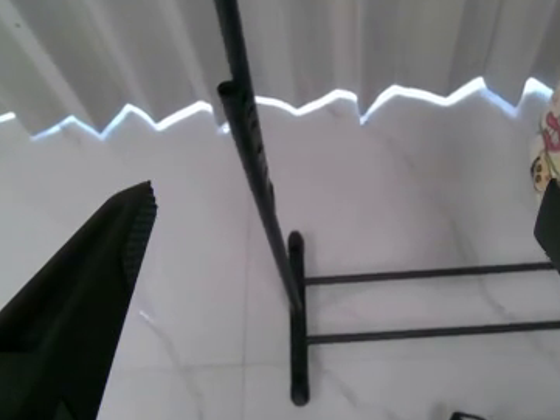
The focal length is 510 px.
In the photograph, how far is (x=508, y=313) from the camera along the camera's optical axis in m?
1.136

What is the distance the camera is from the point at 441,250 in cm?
122.9

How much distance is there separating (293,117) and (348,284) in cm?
52.9

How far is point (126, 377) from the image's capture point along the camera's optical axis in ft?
3.725

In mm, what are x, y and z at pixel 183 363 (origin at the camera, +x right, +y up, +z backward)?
(-214, -347, -1143)

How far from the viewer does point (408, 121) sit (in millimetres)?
1417

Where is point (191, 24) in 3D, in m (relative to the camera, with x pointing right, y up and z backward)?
(-0.210, 0.448, -1.220)

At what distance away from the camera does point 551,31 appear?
1.225 metres

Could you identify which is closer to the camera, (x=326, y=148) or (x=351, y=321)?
(x=351, y=321)

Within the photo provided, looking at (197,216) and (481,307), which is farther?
(197,216)

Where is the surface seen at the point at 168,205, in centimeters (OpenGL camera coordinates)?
(-29.2, 1.2, -134.8)

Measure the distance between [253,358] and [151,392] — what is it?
0.234m

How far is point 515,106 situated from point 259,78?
28.96 inches

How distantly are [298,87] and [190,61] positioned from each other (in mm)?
302

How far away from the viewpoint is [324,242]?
1.272m

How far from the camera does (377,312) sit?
3.835 ft

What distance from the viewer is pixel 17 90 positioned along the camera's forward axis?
1.419 metres

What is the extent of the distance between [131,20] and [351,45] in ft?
1.807

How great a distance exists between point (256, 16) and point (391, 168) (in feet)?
1.717

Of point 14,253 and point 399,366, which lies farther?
point 14,253

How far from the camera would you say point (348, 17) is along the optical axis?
3.996 ft
